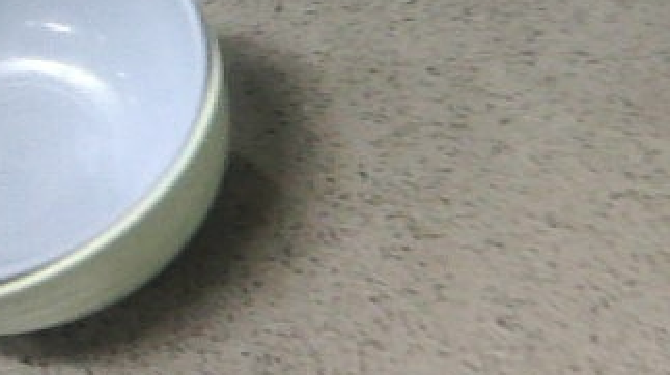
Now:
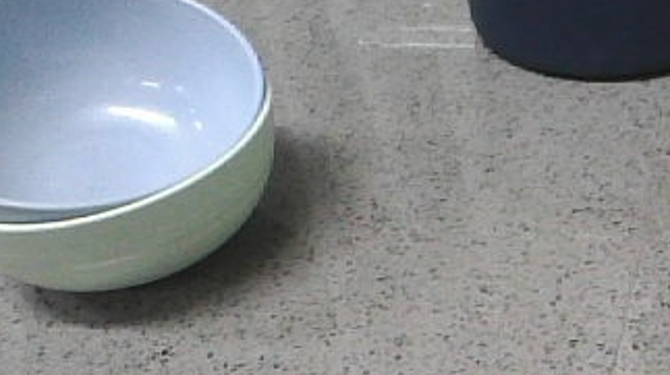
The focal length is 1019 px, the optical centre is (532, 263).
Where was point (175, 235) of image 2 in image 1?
[110, 278]
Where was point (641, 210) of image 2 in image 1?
out of view
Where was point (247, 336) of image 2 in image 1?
out of view
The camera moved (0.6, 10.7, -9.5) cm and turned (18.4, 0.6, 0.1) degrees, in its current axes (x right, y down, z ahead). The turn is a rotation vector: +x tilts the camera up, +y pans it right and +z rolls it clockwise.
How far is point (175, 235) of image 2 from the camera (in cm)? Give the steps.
Same point in image 1: (110, 278)
Lens distortion: small
Corrected for the turn = (110, 278) rotated by (-18.4, -0.6, -0.1) degrees = (72, 620)
Parallax in y = 620 - 235 = 385 px
Pixels from centre = 620 - 263 = 357 px
Depth = (focal length * move down - pixels from centre * move ahead) / parallax = (1019 * 10.7 - 357 * (-9.5)) / 385 = (10903.3 - (-3391.5)) / 385 = 14294.8 / 385 = 37.1 cm
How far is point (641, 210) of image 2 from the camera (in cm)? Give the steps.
Same point in image 1: out of view, so can't triangulate
Depth by eye ~ 41.8 cm
